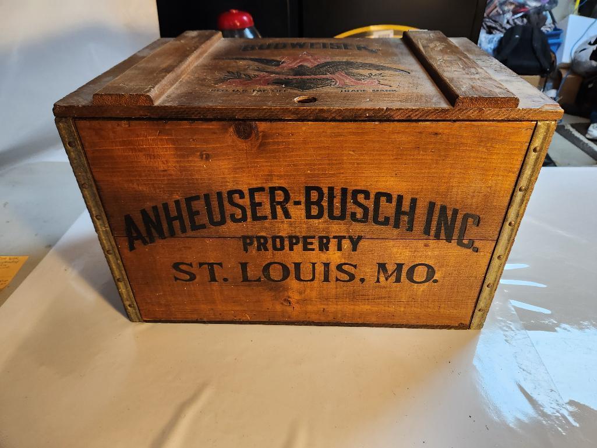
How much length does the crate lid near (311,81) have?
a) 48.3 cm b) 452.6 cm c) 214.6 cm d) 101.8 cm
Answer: a)
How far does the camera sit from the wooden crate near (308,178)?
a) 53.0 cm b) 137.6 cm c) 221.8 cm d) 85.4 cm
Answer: a)
